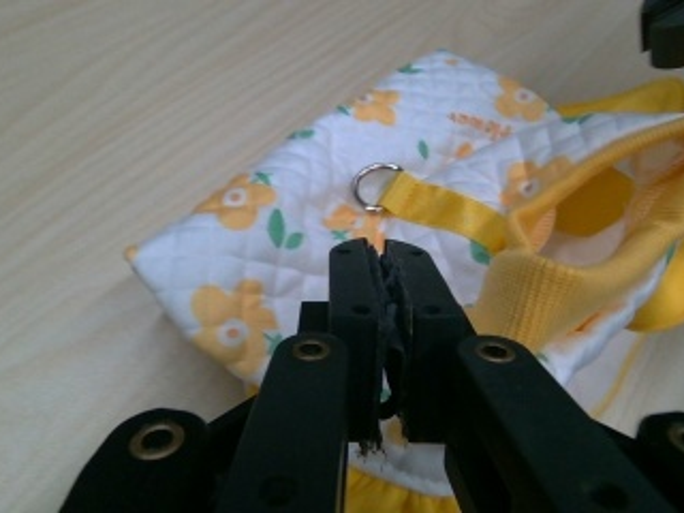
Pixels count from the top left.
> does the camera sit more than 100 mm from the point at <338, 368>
No
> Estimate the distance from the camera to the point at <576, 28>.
Depth: 322 mm.
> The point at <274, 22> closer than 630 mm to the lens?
Yes
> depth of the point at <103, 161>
Approximately 207 mm.
